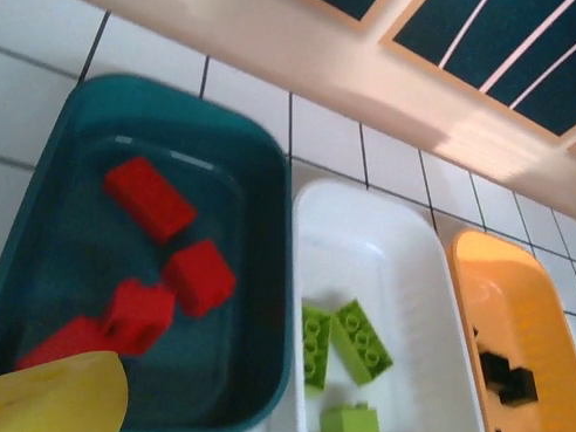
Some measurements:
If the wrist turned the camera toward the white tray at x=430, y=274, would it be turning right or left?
right
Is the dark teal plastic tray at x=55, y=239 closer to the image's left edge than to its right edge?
yes
